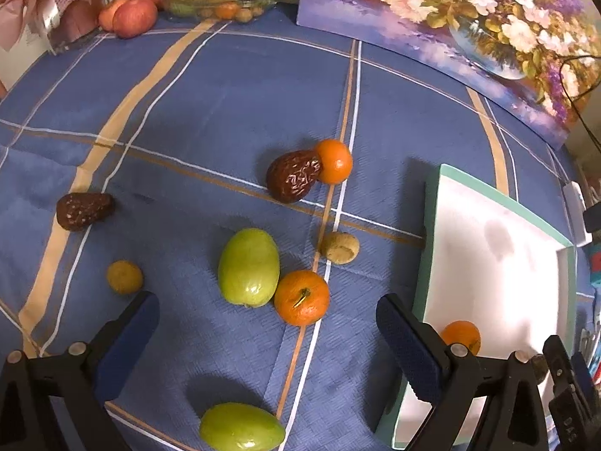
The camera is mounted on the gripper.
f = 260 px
If the dark fruit at pixel x=83, y=211 and the green fruit at pixel x=248, y=267 were packed into a tray keeping their left-to-right order from the photo, which end would the dark fruit at pixel x=83, y=211 go in, right or left? -> left
With the photo rotated by one half turn, is the dark fruit at pixel x=83, y=211 to the left or right of the brown wrinkled fruit at pixel x=294, y=180? -> right
